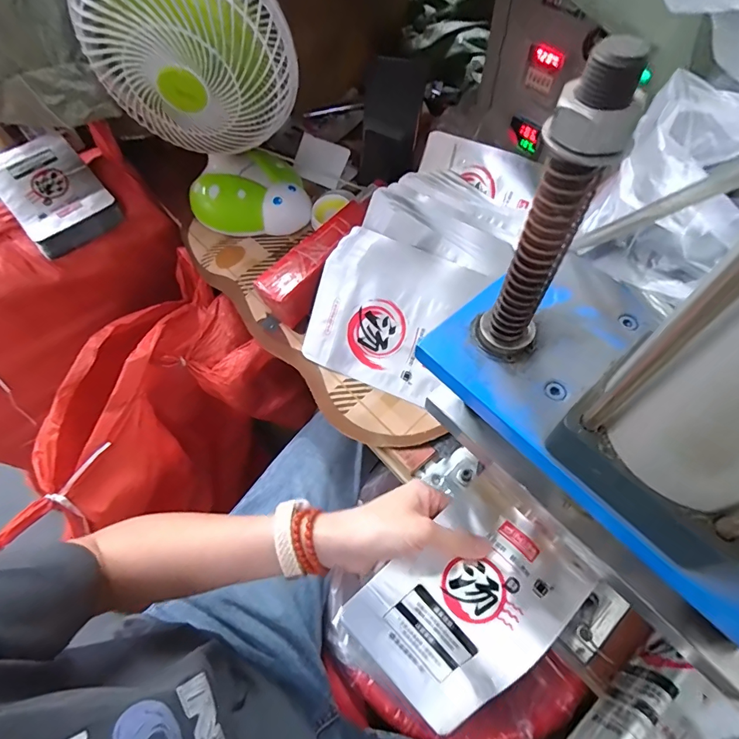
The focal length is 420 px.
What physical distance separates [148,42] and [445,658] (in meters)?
0.598

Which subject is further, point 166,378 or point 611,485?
point 166,378

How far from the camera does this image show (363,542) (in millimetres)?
314

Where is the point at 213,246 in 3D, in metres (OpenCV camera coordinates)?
(-0.223, -0.176, 0.602)

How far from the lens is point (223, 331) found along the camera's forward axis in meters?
0.618

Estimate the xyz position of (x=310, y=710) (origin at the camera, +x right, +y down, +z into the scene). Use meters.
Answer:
(-0.061, 0.350, 0.434)

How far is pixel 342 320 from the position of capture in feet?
1.576

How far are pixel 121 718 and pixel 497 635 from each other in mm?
245

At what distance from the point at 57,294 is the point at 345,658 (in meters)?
0.648

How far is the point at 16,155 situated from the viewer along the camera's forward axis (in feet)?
2.021

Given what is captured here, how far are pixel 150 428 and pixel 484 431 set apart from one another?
464 mm

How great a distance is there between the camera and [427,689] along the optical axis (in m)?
0.322

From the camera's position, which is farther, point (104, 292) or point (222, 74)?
point (104, 292)

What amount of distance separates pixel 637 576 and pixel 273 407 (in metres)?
0.527

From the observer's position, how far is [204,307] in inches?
25.39

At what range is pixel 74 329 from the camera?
698 millimetres

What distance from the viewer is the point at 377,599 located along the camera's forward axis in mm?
331

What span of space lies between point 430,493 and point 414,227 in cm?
28.6

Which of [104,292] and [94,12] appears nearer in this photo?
[94,12]

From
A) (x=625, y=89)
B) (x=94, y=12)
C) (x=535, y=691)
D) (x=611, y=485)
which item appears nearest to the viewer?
(x=625, y=89)

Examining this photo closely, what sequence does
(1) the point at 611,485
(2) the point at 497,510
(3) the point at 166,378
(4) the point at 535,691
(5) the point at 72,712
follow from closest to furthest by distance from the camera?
(1) the point at 611,485 < (5) the point at 72,712 < (2) the point at 497,510 < (4) the point at 535,691 < (3) the point at 166,378

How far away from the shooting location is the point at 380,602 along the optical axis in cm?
33.1

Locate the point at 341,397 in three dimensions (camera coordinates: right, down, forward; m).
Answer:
(-0.032, 0.032, 0.479)
